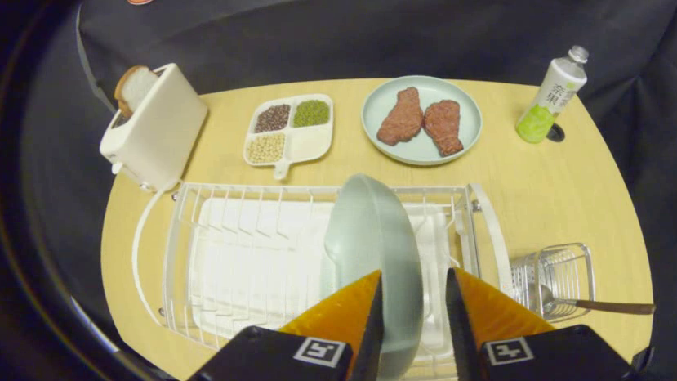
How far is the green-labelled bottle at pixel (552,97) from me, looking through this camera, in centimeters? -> 26.9 cm
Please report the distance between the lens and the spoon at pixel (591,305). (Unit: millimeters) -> 146 mm
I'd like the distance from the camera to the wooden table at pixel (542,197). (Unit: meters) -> 0.324 m
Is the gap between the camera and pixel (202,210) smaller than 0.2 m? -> no
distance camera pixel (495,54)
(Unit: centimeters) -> 47.0 cm
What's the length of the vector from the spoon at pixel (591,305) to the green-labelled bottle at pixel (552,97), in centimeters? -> 33.9 cm
